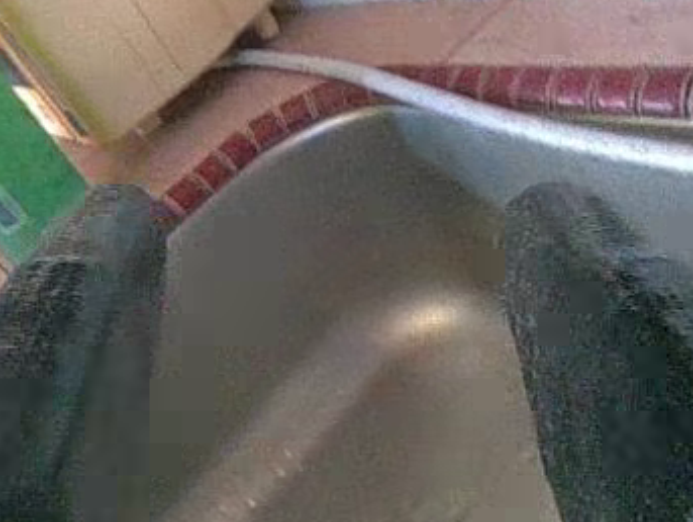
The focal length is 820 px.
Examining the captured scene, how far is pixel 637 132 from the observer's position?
0.298 m

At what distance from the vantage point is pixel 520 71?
343mm

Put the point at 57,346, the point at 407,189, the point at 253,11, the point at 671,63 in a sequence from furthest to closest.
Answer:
1. the point at 253,11
2. the point at 407,189
3. the point at 671,63
4. the point at 57,346

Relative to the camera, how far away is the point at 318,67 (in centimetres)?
44.4

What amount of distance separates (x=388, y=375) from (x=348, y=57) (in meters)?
0.180

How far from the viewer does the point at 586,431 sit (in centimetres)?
8.1

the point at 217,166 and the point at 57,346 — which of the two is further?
the point at 217,166

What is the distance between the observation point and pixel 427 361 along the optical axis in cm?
46.7

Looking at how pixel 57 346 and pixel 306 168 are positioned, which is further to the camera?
pixel 306 168

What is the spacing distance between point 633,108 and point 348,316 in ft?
0.738

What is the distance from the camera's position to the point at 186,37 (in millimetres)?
475

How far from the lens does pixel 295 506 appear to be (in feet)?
1.469

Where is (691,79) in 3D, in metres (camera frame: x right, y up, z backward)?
(0.118, 0.062, -0.284)

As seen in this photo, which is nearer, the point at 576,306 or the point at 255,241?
the point at 576,306

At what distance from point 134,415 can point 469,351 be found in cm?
38.6

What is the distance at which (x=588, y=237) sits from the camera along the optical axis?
8.6cm

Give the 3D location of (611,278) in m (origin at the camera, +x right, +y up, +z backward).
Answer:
(0.024, -0.001, -0.078)

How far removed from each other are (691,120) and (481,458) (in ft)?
0.672

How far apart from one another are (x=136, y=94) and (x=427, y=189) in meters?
0.180

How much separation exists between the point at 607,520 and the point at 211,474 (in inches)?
15.57

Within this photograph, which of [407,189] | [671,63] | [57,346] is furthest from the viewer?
[407,189]

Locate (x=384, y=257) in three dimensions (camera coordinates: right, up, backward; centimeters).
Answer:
(2.1, 0.2, -45.7)

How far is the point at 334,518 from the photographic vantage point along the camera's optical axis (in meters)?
0.433
